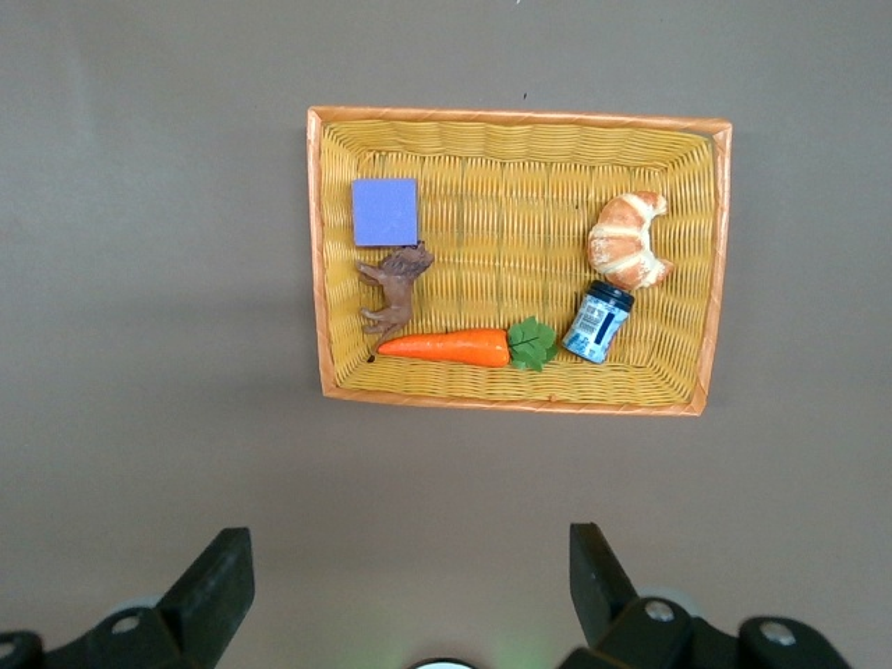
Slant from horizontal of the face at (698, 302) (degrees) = 66
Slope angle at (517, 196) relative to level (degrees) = 1
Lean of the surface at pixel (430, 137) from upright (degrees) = 21
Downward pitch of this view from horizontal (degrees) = 79
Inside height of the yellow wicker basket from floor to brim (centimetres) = 6.7
